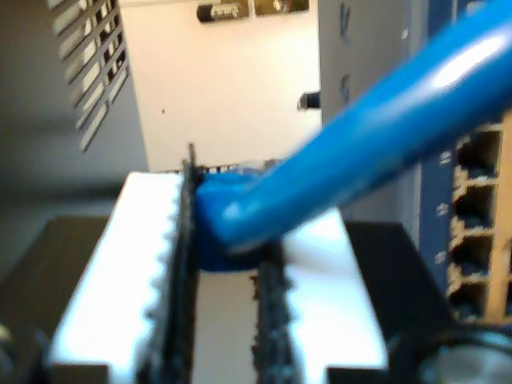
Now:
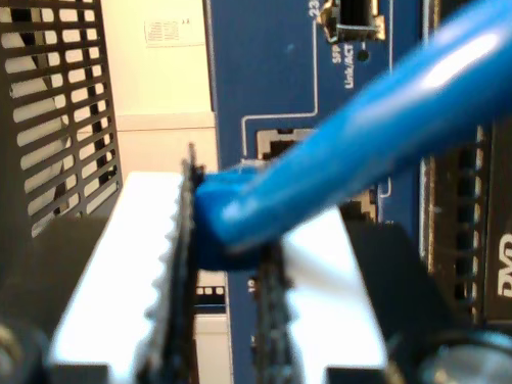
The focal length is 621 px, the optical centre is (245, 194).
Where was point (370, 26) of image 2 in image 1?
out of view
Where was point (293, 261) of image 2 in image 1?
moved
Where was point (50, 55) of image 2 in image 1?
out of view
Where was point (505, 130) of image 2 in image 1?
out of view
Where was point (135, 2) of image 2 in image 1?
out of view
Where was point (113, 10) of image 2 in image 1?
out of view
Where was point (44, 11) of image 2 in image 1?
out of view
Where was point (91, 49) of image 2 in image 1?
out of view
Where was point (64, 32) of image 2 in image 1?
out of view
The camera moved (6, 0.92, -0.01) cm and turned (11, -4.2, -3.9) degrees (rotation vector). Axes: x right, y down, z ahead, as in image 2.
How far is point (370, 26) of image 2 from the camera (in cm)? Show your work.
Match in image 1: out of view, so can't triangulate
Estimated depth ≈ 13.4 cm
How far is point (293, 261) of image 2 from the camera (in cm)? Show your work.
Match in image 1: it moved, so can't triangulate
Estimated depth ≈ 8.5 cm
